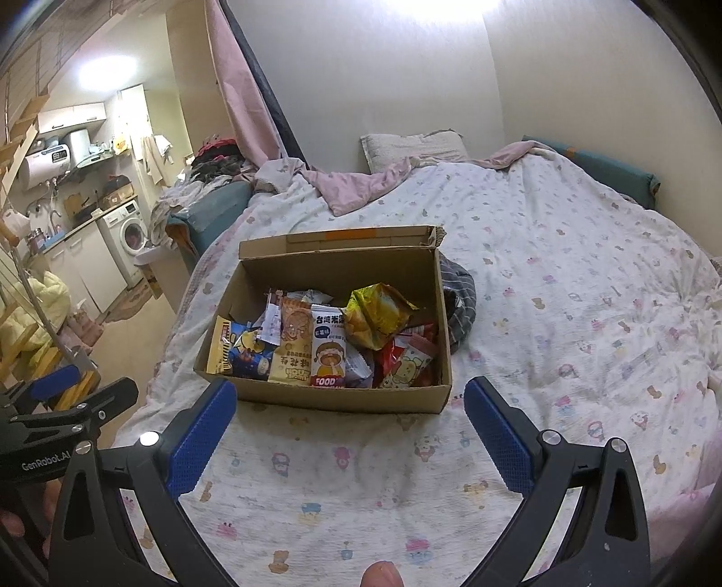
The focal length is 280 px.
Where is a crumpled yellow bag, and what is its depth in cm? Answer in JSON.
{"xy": [377, 312], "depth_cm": 29.4}
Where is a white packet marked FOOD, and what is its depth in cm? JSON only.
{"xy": [330, 348], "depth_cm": 28.9}
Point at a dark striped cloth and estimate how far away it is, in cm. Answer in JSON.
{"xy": [458, 307], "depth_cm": 34.6}
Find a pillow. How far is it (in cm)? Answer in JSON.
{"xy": [413, 147], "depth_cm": 141.4}
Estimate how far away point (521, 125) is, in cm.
118.6
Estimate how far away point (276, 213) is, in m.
0.75
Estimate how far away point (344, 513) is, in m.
0.21
